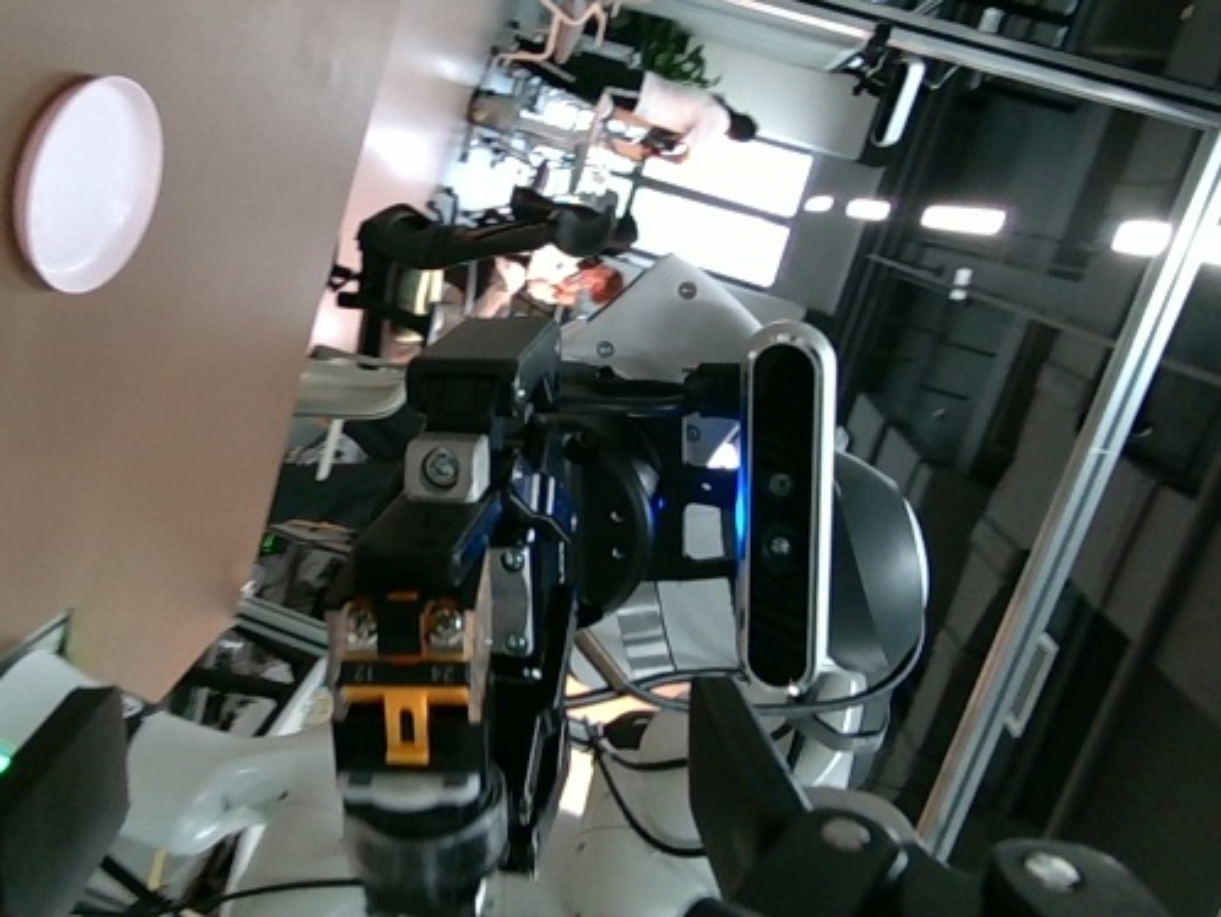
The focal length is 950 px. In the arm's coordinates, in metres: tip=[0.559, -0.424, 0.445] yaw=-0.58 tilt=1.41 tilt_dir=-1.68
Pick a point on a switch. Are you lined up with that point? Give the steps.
Switch: at (405, 685)
Spot straight below the gripper: left of the picture
Error right in the picture ≈ 0.004 m
Error up in the picture ≈ -0.069 m
Picture right, in the arm's axes = (cos(yaw), sin(yaw)) = (cos(-0.58), sin(-0.58)) = (0.836, -0.548)
Picture up, in the arm's axes = (-sin(yaw), cos(yaw)) = (0.548, 0.836)
Move = error right · picture right + error up · picture up = 0.004 · (0.836, -0.548) + (-0.069) · (0.548, 0.836) = (-0.034, -0.060) m
Goal = tip + move = (0.559, -0.424) + (-0.034, -0.060) = (0.525, -0.484) m
Length of the move = √((-0.034)² + (-0.060)²) = 0.069 m
Lined up (within 0.02 m)? 0.069 ≥ 0.02, so no
